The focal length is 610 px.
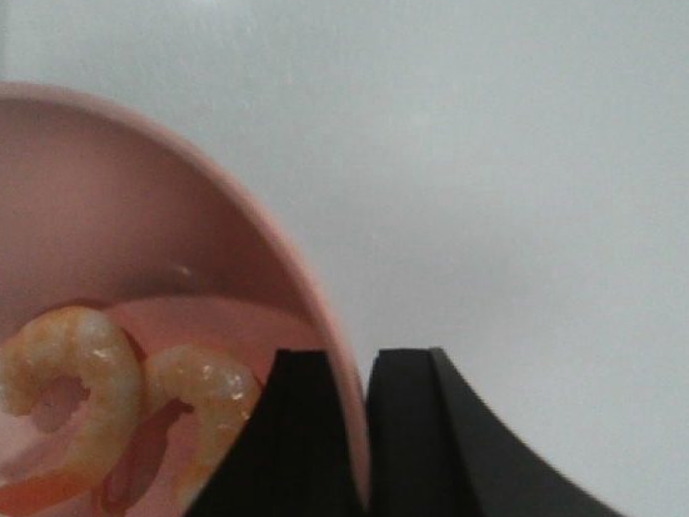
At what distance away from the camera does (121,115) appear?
20.8 cm

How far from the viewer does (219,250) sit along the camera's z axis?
0.150m

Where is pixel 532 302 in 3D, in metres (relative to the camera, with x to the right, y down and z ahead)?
(0.061, 0.014, 0.202)

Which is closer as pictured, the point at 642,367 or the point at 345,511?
the point at 345,511

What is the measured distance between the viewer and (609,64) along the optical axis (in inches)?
8.06

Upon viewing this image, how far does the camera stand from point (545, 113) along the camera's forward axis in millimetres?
205

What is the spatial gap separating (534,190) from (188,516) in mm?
163

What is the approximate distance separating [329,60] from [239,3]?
0.037 meters

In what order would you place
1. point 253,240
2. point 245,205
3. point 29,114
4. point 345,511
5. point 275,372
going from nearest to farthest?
point 345,511 < point 275,372 < point 29,114 < point 253,240 < point 245,205

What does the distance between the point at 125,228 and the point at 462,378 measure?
0.088 metres

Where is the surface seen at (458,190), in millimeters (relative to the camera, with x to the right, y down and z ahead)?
(38, -23, 205)

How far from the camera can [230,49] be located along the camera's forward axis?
0.210 metres

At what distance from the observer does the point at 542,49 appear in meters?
0.206

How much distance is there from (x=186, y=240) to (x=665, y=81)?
0.539 feet

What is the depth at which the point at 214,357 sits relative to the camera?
0.500 ft

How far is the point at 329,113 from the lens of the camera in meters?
0.208

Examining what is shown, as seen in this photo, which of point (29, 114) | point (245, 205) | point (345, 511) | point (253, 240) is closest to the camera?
point (345, 511)

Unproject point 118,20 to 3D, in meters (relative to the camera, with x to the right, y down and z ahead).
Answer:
(-0.078, -0.082, 0.211)

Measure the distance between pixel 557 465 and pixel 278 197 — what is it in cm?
12.4

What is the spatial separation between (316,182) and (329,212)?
0.44 inches

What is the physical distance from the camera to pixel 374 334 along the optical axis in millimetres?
204

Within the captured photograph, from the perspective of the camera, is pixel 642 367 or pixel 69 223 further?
pixel 642 367
